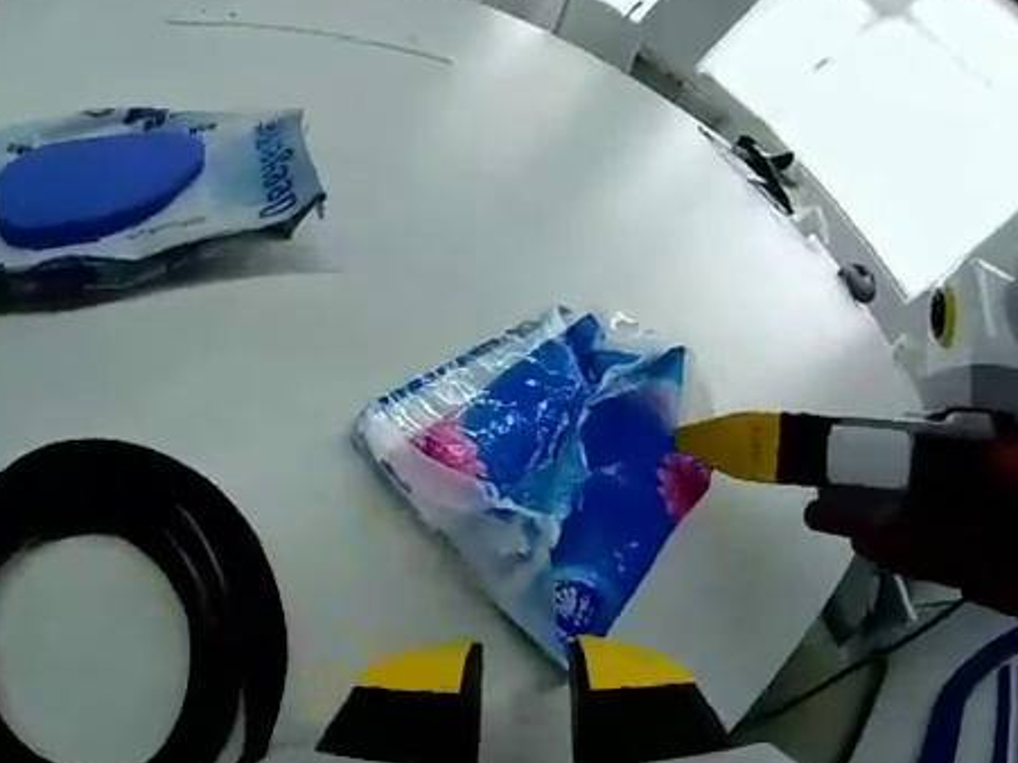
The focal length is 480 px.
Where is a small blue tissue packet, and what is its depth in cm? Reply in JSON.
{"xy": [529, 448], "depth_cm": 16.7}
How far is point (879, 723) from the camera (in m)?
1.312
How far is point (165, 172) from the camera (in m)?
0.128
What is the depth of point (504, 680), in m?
0.128
